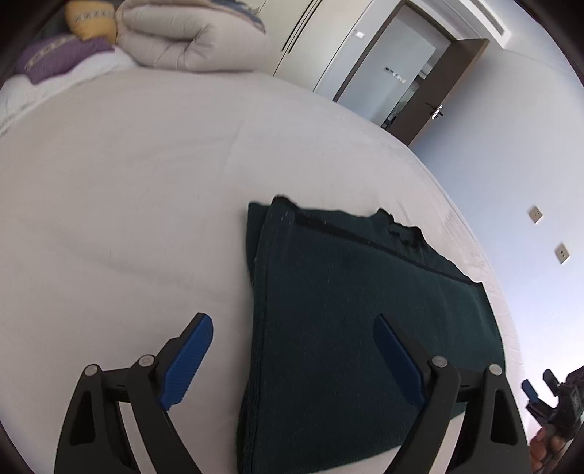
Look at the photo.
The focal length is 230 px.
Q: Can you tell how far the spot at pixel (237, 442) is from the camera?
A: 4.0 inches
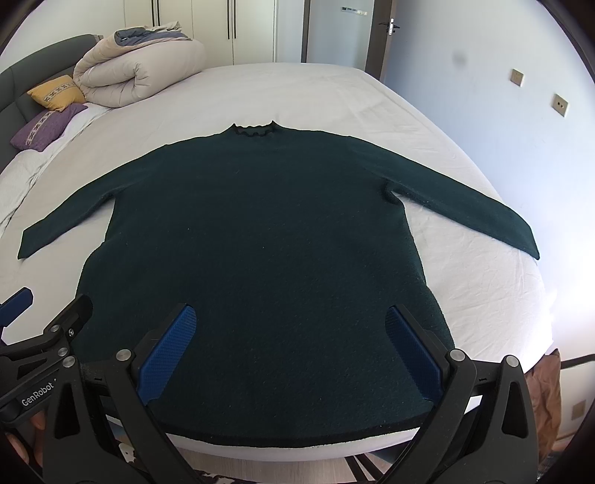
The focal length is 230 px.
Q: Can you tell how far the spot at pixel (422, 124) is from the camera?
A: 28.9 inches
